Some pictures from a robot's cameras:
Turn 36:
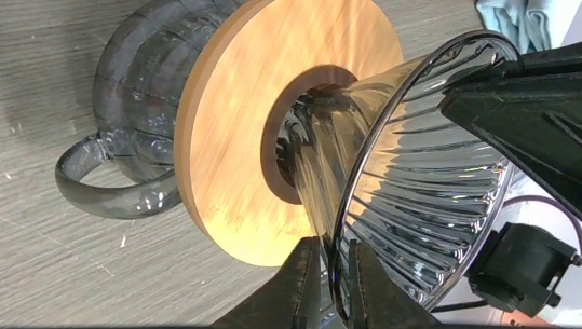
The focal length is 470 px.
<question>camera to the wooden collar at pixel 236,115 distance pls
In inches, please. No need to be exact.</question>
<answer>Close to 6 inches.</answer>
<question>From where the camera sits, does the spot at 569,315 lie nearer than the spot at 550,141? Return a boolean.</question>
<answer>False</answer>
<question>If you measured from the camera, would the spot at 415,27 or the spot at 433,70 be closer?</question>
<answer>The spot at 433,70 is nearer the lens.</answer>
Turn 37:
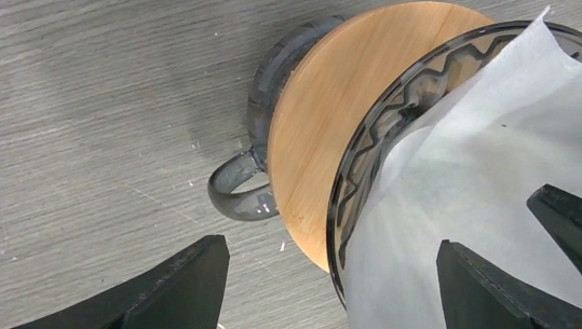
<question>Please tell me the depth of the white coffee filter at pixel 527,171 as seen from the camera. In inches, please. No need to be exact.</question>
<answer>6 inches.</answer>
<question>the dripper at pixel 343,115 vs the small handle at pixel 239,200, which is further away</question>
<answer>The small handle is further.</answer>
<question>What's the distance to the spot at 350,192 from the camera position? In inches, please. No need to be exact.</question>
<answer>The camera is 5 inches from the spot at 350,192.</answer>
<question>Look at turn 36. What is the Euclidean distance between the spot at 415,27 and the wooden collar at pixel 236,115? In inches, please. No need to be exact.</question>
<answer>Looks like 11 inches.</answer>
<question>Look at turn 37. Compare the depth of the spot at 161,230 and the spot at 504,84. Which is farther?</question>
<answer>The spot at 161,230 is further.</answer>
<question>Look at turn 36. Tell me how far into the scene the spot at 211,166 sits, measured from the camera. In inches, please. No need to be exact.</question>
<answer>It's about 7 inches away.</answer>
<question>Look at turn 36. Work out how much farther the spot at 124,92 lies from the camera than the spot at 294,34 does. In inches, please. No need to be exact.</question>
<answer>That's about 2 inches.</answer>
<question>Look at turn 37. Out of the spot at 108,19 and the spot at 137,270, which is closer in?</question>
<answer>It's the spot at 108,19.</answer>
